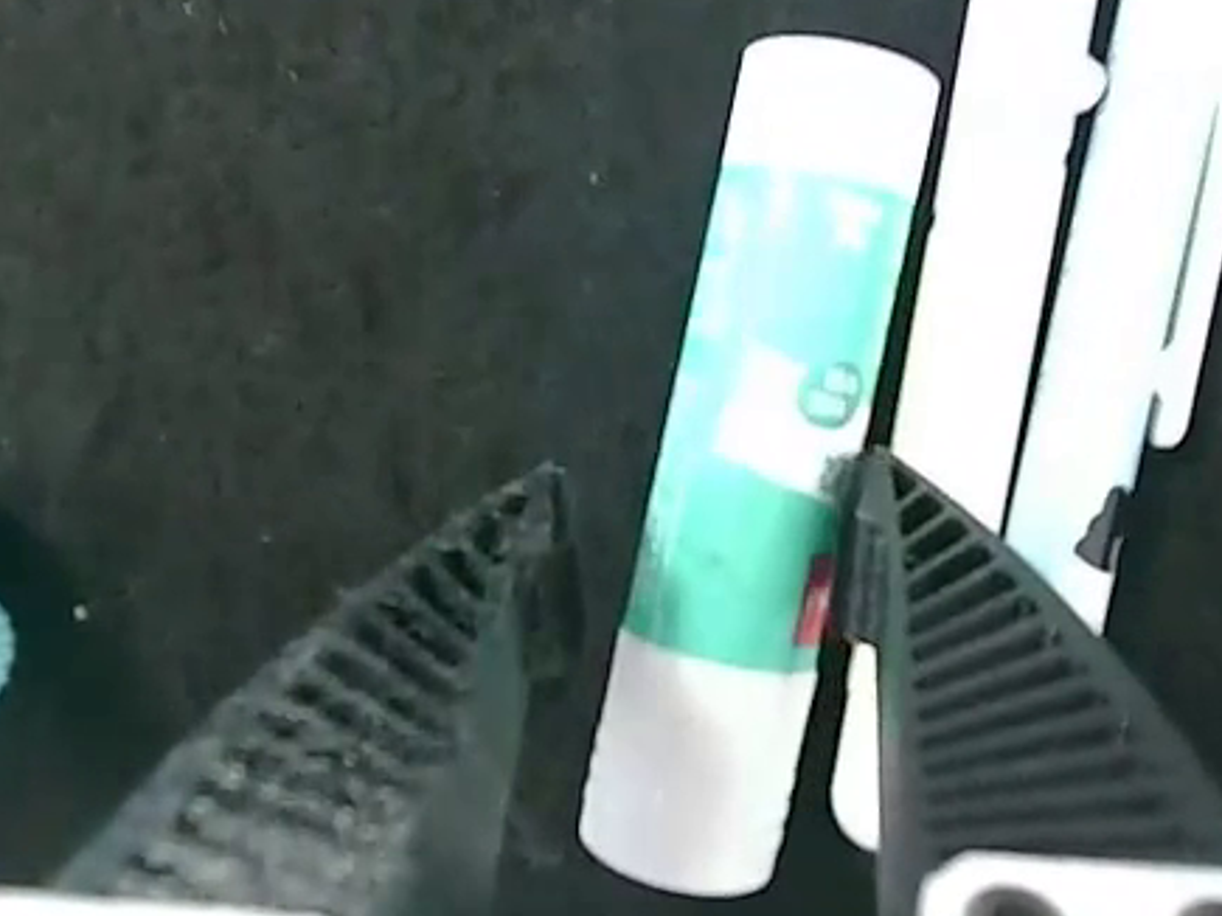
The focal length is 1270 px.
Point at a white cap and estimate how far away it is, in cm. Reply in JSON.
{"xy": [698, 740], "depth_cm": 12.9}
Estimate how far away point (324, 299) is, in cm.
14.9
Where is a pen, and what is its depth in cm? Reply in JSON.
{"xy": [1136, 293], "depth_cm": 13.3}
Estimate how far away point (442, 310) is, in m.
0.15
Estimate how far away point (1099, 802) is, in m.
0.09
